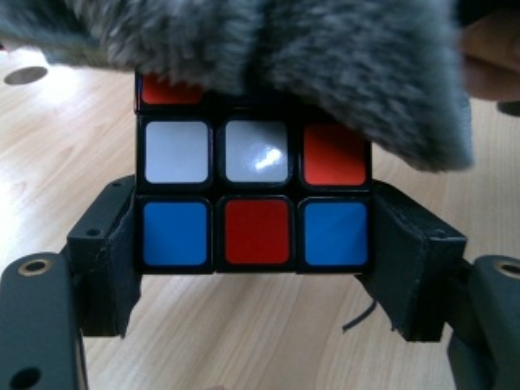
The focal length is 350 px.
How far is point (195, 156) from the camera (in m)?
0.089
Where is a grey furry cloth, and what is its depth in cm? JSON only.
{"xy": [361, 54], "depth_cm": 7.9}
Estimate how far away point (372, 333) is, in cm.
16.6
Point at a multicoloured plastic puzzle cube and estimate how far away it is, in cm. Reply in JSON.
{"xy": [252, 190], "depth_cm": 8.9}
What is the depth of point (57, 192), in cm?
25.3
